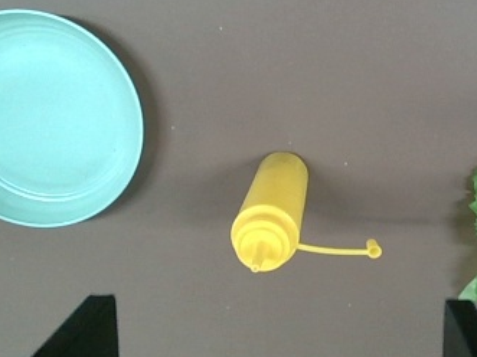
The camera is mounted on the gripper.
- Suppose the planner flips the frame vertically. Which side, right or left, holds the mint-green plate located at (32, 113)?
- left
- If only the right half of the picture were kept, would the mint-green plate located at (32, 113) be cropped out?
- yes
